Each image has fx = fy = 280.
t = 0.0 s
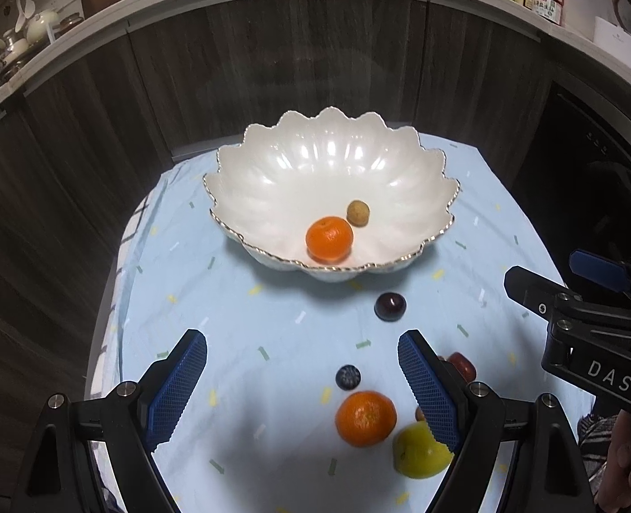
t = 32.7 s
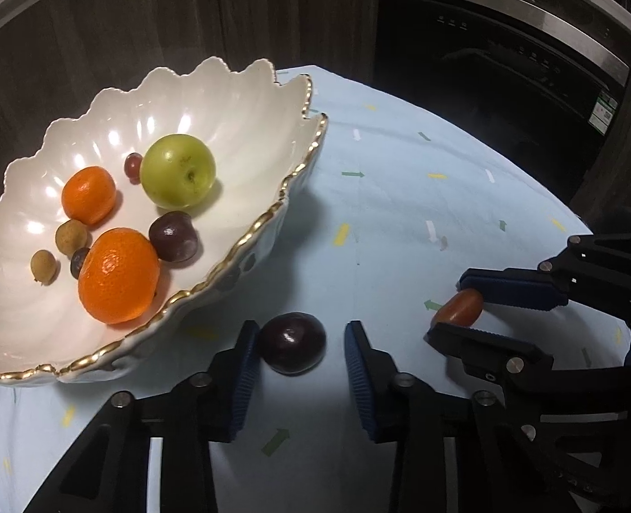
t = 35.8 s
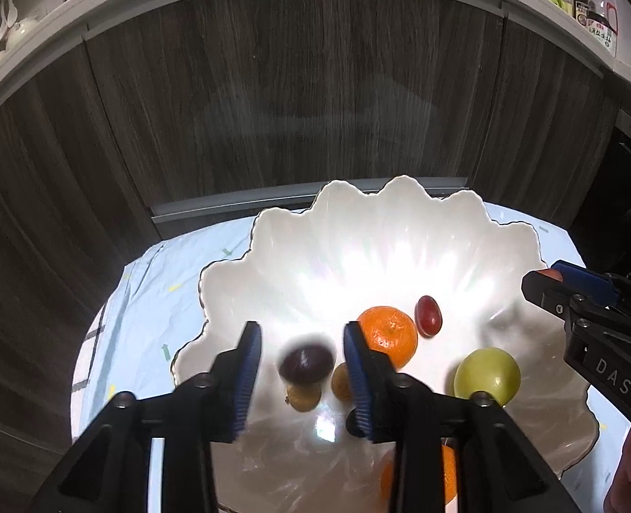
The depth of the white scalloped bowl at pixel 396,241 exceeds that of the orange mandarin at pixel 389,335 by 0.065 metres.
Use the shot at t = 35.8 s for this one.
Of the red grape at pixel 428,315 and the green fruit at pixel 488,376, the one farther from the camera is the red grape.
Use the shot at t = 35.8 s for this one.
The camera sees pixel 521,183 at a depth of 0.456 metres.
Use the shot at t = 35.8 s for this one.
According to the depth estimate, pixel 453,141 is 0.385 metres from the camera.
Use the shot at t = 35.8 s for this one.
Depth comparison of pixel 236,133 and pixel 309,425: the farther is pixel 236,133.
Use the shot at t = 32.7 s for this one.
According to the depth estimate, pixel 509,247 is 0.153 metres from the camera.
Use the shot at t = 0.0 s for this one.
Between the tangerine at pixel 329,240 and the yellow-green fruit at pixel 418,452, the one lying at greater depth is the tangerine.
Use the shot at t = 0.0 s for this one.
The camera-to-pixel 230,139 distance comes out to 0.558 metres.
